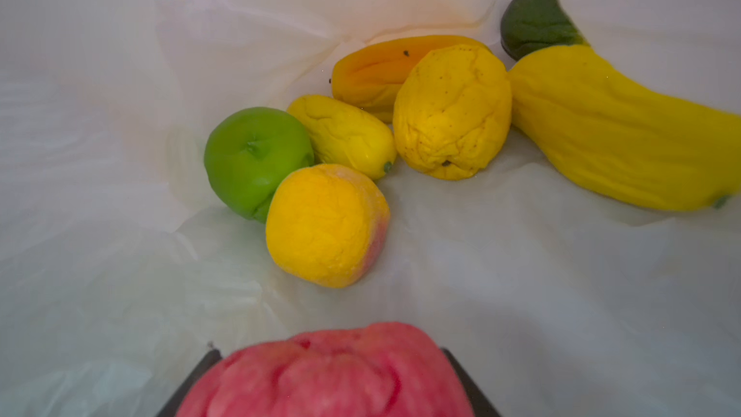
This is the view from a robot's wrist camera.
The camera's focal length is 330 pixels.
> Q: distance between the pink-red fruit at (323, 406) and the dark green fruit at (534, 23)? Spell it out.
Twenty-six centimetres.
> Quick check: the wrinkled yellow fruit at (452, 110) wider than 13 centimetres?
No.
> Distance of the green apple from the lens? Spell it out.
Nineteen centimetres.
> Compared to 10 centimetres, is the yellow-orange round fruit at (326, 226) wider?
No.
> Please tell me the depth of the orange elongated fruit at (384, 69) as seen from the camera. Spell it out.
Twenty-three centimetres.
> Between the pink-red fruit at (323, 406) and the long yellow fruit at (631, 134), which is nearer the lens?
The pink-red fruit.
